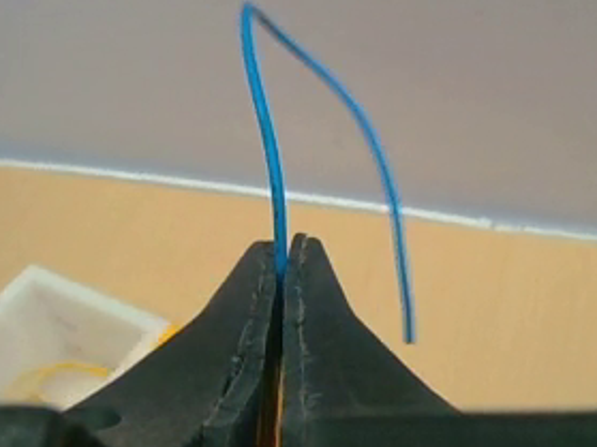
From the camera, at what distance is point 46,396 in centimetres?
56.4

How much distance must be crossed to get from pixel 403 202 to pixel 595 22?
211 mm

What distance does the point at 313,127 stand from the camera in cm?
61.6

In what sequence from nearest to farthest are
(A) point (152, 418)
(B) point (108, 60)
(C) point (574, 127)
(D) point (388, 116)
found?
(A) point (152, 418) < (C) point (574, 127) < (D) point (388, 116) < (B) point (108, 60)

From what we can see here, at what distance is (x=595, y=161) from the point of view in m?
0.546

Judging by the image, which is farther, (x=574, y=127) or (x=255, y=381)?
(x=574, y=127)

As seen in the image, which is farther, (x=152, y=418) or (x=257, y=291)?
(x=257, y=291)

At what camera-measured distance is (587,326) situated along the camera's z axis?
536 mm

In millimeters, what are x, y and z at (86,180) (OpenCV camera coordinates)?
(-182, -38, 731)

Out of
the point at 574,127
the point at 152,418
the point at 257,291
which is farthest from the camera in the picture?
the point at 574,127

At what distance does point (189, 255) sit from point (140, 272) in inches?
1.51

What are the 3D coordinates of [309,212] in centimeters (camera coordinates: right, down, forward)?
(0.9, -0.9, 65.5)

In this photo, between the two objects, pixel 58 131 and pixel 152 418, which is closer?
pixel 152 418

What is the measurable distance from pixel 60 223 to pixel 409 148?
0.968 feet

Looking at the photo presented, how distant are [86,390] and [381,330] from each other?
19.7 centimetres

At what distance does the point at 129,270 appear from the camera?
2.114 ft

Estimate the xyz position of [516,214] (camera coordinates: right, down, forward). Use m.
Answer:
(0.156, -0.007, 0.603)

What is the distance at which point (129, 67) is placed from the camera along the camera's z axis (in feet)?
2.098

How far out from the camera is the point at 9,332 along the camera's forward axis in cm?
53.8

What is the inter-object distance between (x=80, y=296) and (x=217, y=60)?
0.193m

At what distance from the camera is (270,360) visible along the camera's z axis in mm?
97

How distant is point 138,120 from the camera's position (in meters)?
0.679

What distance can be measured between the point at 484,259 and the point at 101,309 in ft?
0.852
